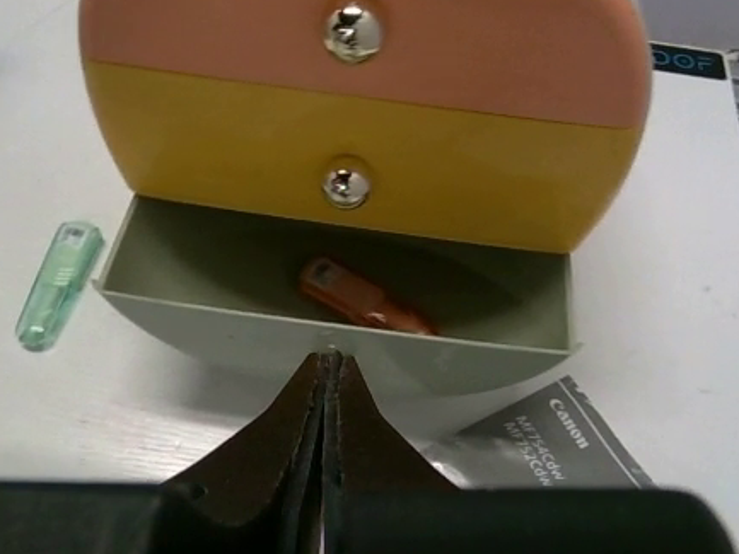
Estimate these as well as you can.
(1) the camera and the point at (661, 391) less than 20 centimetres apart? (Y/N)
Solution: N.
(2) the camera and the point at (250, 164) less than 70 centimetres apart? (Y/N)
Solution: Y.
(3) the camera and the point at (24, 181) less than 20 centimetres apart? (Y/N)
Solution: N.
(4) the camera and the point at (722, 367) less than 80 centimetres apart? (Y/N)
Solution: Y.
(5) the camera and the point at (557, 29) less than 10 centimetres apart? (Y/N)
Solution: N.
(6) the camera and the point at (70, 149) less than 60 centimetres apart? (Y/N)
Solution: Y.
